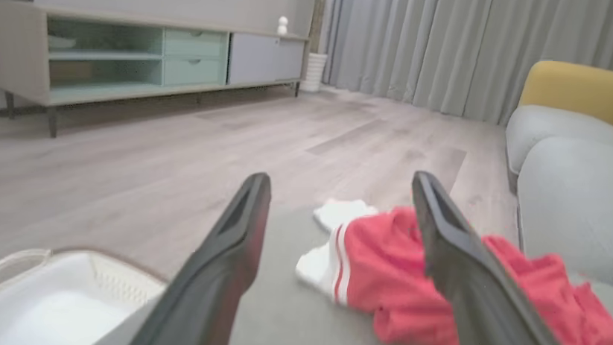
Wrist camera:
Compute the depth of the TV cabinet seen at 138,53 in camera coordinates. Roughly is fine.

approximately 6 feet

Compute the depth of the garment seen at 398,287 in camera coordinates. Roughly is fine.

approximately 1 foot

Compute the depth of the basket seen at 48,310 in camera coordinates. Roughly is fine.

approximately 2 feet

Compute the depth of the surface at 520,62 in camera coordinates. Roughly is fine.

approximately 10 feet

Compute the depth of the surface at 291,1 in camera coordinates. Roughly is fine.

approximately 10 feet

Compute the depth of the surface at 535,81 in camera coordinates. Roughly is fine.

approximately 8 feet

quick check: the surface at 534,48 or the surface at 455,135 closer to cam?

the surface at 455,135

